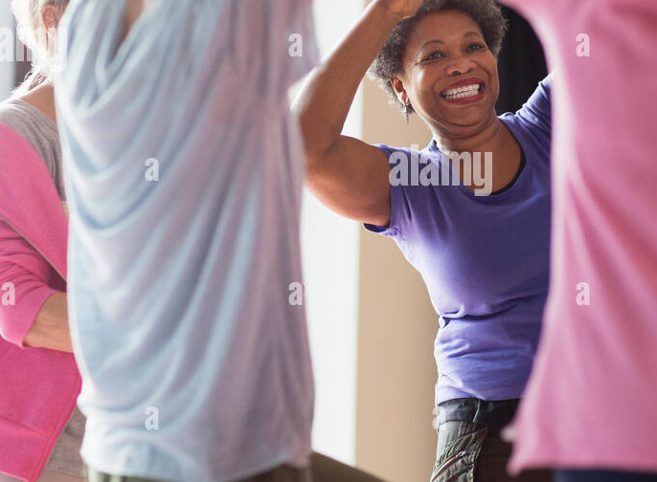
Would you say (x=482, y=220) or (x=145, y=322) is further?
(x=482, y=220)

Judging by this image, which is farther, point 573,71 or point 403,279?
point 403,279

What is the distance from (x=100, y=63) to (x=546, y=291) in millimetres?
1056

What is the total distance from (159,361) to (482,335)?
93 cm

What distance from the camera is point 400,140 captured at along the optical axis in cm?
350

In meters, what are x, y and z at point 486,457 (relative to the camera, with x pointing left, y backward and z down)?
(-0.29, -2.09, 0.40)

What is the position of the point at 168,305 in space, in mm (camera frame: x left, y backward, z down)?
(179, -1322, 72)

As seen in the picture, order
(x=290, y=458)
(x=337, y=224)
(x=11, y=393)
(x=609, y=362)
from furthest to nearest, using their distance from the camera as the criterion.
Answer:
(x=337, y=224), (x=11, y=393), (x=290, y=458), (x=609, y=362)

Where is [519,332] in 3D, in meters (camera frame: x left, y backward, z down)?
(-0.35, -2.11, 0.17)

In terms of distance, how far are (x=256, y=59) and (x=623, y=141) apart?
1.41 ft

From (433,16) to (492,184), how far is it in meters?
0.40

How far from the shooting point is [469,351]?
2.14 meters

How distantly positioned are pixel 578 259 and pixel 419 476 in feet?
8.23

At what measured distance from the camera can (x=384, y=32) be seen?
2076mm

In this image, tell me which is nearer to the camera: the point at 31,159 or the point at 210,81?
the point at 210,81

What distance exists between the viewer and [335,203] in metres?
2.15

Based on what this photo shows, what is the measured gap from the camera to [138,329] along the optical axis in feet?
4.42

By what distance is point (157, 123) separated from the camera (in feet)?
4.33

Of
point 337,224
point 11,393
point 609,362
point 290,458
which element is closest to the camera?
point 609,362

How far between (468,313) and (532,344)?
14 centimetres

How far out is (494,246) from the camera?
2127 mm

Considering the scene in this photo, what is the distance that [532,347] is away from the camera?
210cm

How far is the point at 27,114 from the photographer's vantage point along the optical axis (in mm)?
2096
